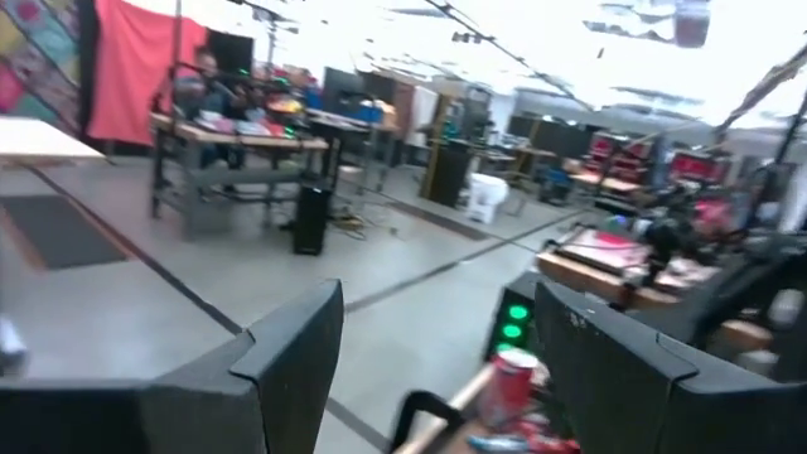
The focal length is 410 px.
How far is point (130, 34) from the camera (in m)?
4.381
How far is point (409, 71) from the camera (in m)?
5.526
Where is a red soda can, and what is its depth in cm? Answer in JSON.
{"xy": [508, 390], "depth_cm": 61.5}
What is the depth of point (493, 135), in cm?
556.5
